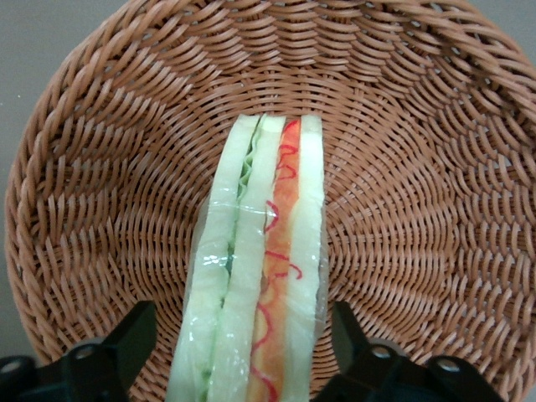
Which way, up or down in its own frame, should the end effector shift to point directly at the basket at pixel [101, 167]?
up

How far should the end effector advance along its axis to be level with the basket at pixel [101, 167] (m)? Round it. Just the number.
0.04

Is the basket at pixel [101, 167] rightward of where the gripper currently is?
no

